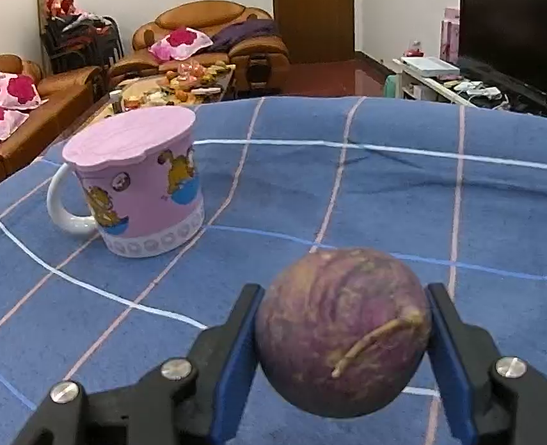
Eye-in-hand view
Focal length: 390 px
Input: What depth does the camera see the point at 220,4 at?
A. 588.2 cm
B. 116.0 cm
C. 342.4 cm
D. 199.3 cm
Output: C
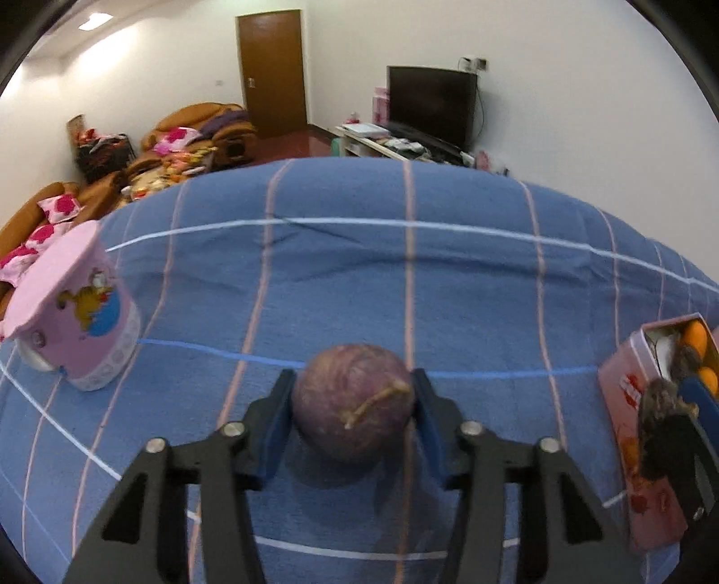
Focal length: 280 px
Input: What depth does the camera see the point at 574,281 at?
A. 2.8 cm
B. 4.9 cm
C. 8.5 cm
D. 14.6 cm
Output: D
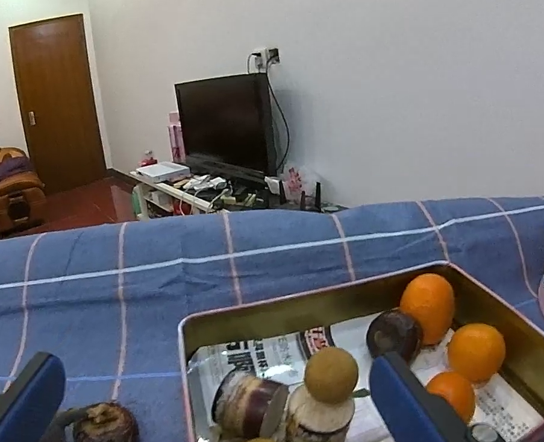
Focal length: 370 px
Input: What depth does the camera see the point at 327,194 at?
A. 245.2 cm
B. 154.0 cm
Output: B
